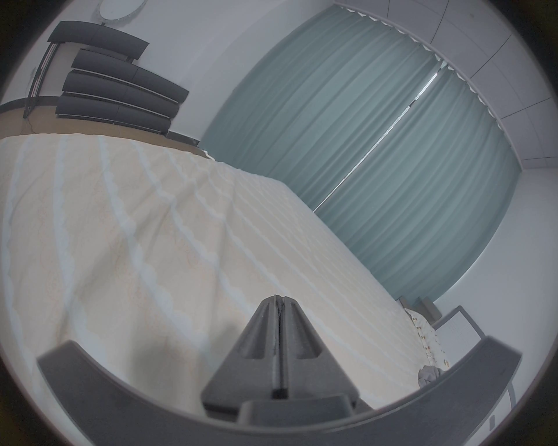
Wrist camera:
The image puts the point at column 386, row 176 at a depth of one hundred nine centimetres.
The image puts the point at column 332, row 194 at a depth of one hundred twenty-six centimetres.
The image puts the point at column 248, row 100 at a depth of one hundred thirty-seven centimetres.
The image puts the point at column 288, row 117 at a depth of one hundred twenty-seven centimetres.
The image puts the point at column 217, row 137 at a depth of one hundred sixty centimetres.
